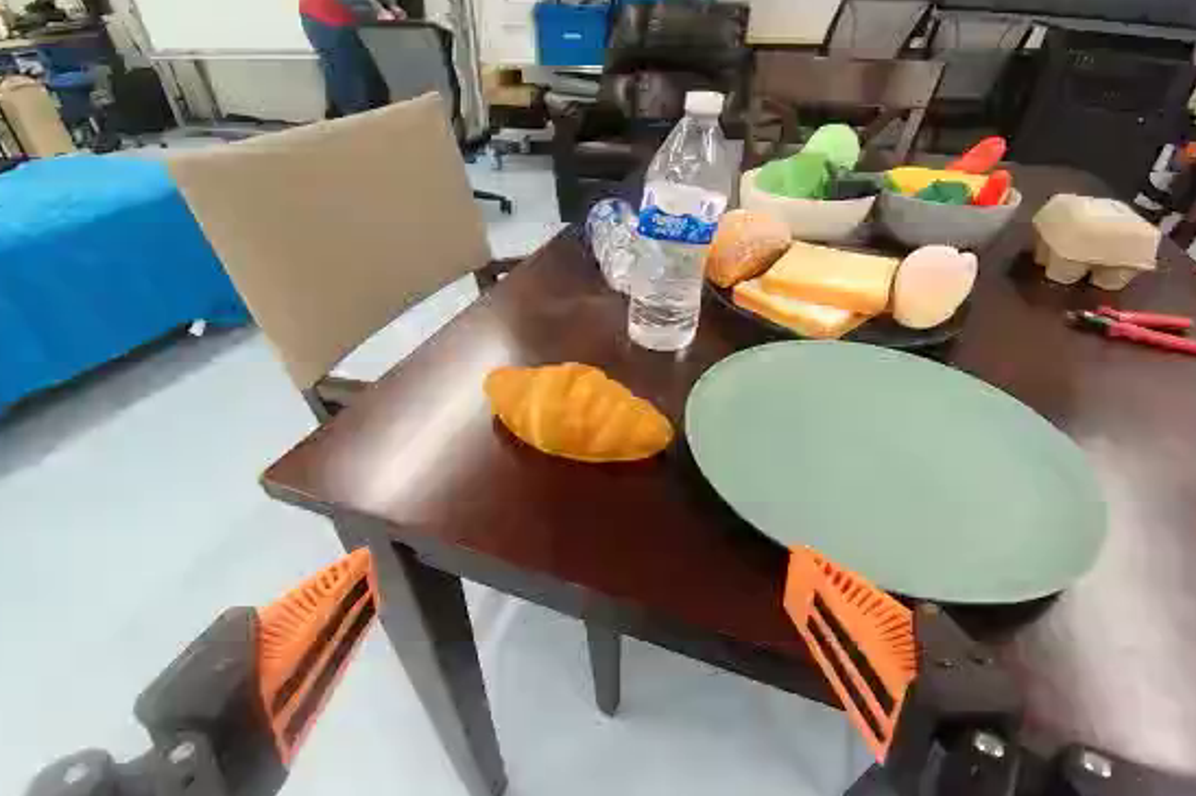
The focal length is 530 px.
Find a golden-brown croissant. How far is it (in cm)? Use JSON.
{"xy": [579, 413], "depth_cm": 34.8}
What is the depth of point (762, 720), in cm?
95.0
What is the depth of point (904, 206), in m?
0.627
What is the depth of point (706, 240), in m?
0.423
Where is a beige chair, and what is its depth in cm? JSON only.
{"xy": [332, 238], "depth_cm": 73.6}
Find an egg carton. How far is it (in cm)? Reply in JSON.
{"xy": [1094, 243], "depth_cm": 55.1}
